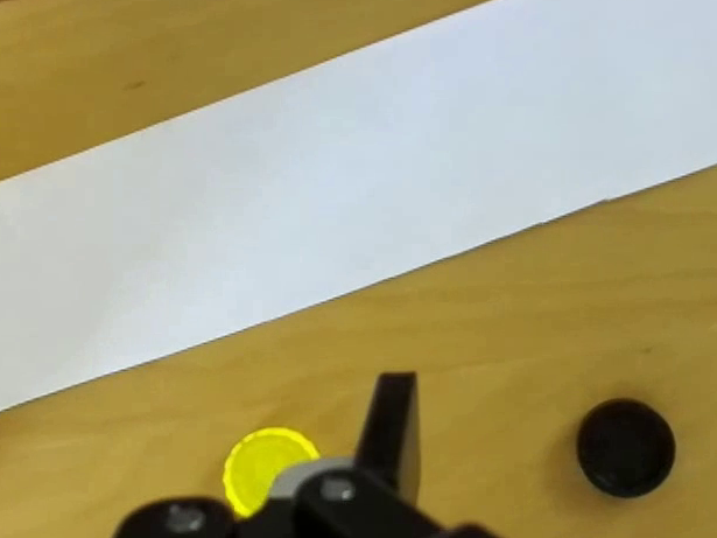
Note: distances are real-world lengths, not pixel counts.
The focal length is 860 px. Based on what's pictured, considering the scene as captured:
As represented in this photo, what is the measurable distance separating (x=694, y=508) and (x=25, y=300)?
0.233 meters

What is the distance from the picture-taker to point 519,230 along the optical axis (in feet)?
0.908

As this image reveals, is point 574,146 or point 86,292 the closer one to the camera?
point 574,146

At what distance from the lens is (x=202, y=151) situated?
0.297 metres

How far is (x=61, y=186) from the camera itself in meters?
0.305

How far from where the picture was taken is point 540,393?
275mm

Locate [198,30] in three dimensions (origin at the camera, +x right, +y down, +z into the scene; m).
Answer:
(-0.051, -0.079, 0.298)

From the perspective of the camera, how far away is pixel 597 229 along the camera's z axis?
272mm

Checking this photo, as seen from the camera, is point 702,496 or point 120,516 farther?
point 120,516

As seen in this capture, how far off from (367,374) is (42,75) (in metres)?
0.147

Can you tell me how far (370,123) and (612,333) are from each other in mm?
106

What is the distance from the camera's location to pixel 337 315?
0.288 meters

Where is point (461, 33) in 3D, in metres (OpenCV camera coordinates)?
(0.034, -0.077, 0.281)

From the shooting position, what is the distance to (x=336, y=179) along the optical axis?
288 mm

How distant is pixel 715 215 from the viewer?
0.265m

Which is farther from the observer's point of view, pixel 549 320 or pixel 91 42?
pixel 91 42

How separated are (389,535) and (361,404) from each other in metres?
0.184

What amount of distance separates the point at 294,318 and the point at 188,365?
3.9 cm

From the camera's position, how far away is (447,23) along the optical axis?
282mm

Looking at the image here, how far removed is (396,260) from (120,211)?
9.4 centimetres

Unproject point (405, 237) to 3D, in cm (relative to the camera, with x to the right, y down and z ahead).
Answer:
(1.6, -1.0, 28.4)
